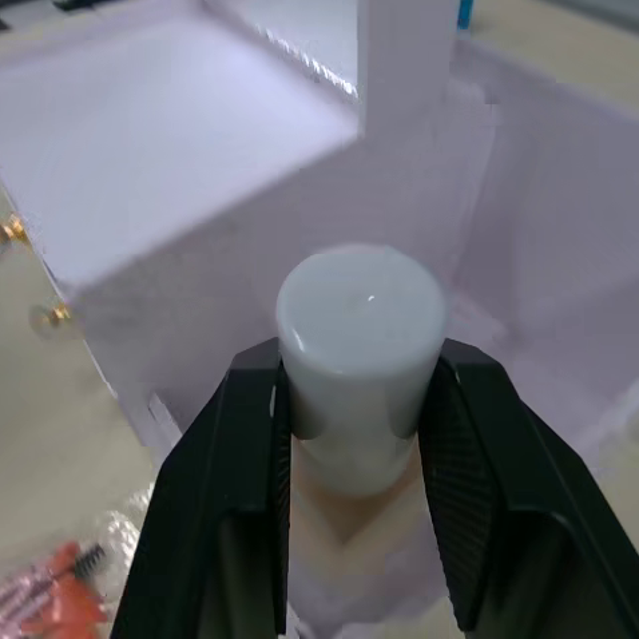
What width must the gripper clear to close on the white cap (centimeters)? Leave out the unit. 2.1
